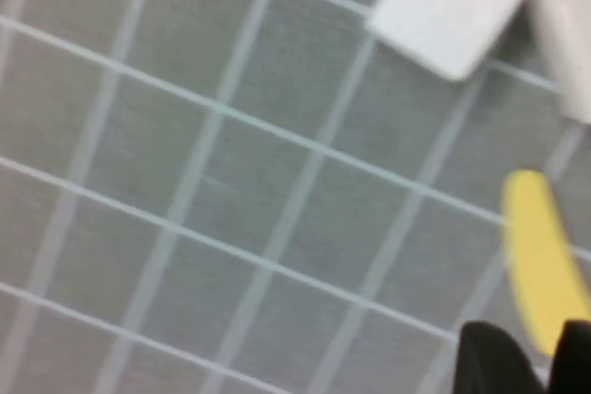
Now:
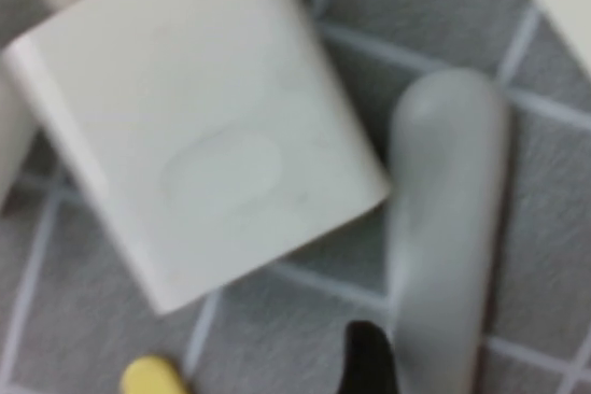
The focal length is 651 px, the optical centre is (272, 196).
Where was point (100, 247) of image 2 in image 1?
[509, 99]
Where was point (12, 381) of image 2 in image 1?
[433, 186]
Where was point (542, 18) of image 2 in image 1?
out of view
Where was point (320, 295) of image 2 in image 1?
out of view
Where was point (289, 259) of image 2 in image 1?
out of view
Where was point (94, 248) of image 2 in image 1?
[505, 99]
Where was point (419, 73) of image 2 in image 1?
out of view
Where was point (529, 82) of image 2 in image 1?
out of view
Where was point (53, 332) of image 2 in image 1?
[467, 153]
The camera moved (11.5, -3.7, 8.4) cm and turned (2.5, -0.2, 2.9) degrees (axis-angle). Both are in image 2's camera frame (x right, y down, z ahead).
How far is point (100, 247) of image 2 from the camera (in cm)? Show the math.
Match in image 1: (509, 99)
Lens distortion: small
Without the rotation = (509, 99) rotated by (-2.5, 0.2, -2.9) degrees = (506, 116)
Disparity in x = 506 - 100 = 406 px
Pixels from centre = 506 - 272 = 234 px
Depth = (focal length * move right - pixels from centre * move ahead) / disparity = (651 * 11.5 - 234 * 8.4) / 406 = (7486.5 - 1965.6) / 406 = 5520.9 / 406 = 13.6 cm
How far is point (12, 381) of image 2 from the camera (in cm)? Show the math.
Match in image 1: (433, 186)
Lens distortion: small
Without the rotation = (433, 186) rotated by (-2.5, 0.2, -2.9) degrees = (435, 206)
Disparity in x = 435 - 12 = 423 px
Pixels from centre = 435 - 272 = 163 px
Depth = (focal length * move right - pixels from centre * move ahead) / disparity = (651 * 11.5 - 163 * 8.4) / 423 = (7486.5 - 1369.2) / 423 = 6117.3 / 423 = 14.5 cm
